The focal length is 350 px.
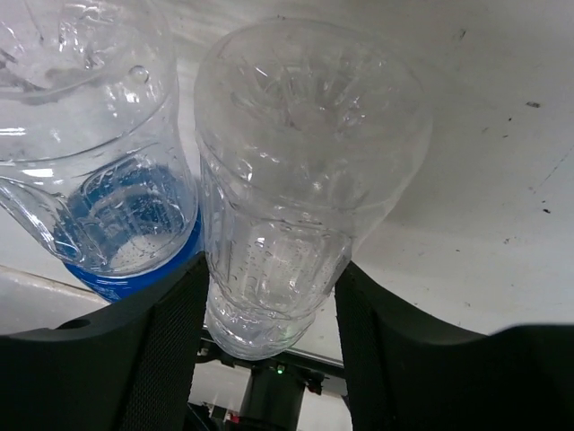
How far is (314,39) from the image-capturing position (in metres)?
0.111

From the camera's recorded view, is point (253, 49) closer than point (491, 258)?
Yes

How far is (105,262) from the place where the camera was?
0.494ft

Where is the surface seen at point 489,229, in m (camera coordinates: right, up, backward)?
(0.094, -0.004, -0.162)

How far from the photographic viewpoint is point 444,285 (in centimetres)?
20.7

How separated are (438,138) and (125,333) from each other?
4.74 inches

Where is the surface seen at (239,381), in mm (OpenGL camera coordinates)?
(-73, -245, -536)

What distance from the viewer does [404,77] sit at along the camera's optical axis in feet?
0.376

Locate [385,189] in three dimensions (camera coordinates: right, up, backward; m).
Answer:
(0.040, 0.013, -0.144)

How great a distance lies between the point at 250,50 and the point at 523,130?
0.098 metres

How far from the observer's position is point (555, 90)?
10.8 cm

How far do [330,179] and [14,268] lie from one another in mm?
399

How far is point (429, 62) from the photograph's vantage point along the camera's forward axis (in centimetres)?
11.0

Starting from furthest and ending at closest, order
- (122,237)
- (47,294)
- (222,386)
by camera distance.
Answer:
(222,386)
(47,294)
(122,237)

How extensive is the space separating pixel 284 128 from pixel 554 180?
0.346 feet

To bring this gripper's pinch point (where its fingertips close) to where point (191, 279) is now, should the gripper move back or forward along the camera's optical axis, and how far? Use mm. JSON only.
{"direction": "back", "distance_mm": 33}

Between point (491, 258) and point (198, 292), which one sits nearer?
point (198, 292)

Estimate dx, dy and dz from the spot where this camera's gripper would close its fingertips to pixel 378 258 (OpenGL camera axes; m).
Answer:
(0.058, -0.005, -0.050)

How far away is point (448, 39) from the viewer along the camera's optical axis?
10.4cm

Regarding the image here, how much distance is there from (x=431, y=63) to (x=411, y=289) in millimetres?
146

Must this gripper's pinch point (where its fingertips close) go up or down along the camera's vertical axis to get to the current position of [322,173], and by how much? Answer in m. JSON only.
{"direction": "up", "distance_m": 0.033}

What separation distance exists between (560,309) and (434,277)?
0.072 metres

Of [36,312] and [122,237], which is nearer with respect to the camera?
[122,237]

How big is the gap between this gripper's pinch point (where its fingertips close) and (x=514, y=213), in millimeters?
106

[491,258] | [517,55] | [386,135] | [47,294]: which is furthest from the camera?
[47,294]

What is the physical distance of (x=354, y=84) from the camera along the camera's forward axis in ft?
0.385

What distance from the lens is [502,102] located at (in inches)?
4.52
